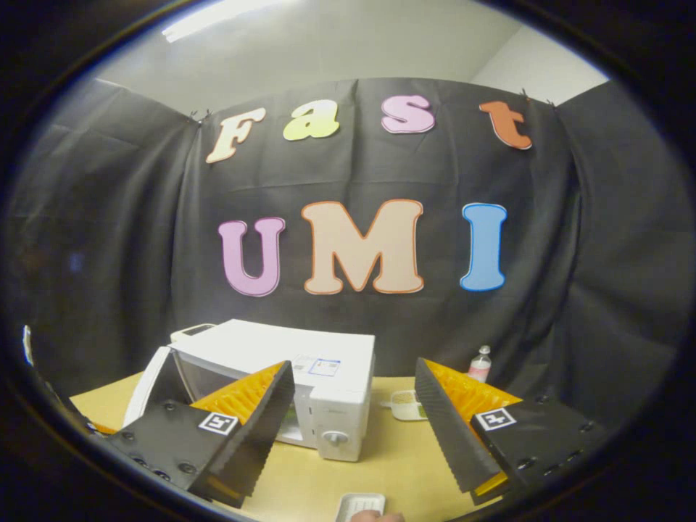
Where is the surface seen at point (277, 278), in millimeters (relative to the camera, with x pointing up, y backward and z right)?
(-66, -776, -243)

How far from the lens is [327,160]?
74.6 cm

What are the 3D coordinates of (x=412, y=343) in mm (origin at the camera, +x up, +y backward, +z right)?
(-313, -718, 217)

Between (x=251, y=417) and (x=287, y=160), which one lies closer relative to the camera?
(x=251, y=417)

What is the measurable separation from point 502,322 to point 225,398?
856 mm

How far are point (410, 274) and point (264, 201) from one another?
57.7 centimetres

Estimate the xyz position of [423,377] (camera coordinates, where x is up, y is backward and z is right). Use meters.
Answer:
(-0.086, -0.129, 0.049)

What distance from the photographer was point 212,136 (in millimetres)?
851

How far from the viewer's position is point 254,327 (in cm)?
60.5

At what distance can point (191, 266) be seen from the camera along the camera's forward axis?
0.854m

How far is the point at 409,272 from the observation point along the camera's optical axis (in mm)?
714

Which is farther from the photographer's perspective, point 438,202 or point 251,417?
point 438,202

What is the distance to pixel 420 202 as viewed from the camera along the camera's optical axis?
70.6cm

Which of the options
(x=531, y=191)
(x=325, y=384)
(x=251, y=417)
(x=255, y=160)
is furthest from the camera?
(x=255, y=160)

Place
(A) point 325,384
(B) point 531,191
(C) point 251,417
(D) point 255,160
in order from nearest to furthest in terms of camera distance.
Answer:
(C) point 251,417 → (A) point 325,384 → (B) point 531,191 → (D) point 255,160

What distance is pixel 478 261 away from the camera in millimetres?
680

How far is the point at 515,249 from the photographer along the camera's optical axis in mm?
657

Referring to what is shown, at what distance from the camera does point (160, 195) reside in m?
0.785

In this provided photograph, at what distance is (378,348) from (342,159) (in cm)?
74.0

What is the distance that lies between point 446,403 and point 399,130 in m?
0.890

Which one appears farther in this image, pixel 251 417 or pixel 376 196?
pixel 376 196

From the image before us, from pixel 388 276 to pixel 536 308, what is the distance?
0.597 meters

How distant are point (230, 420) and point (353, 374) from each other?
0.350 m
